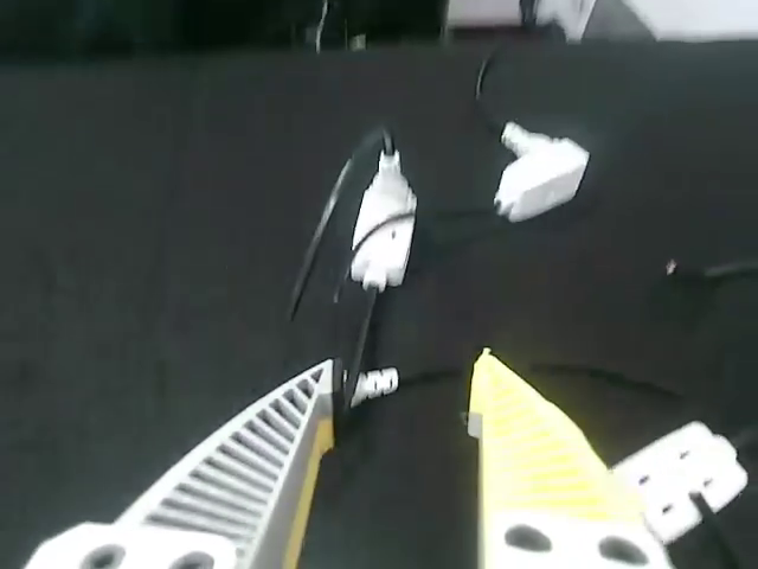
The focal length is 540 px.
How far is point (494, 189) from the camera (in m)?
0.322
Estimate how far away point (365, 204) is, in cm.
28.0
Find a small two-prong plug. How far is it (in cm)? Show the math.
Location: (373, 382)
Edges: (354, 391), (398, 375)
Span in pixels = sqrt((398 - 354)^2 + (391 - 375)^2) = 47 px
Actual span: about 2.2 cm
Distance = focal length * actual span / span in pixels = 540 * 2.2 / 47 = 25.3 cm
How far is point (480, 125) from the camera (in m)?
0.358
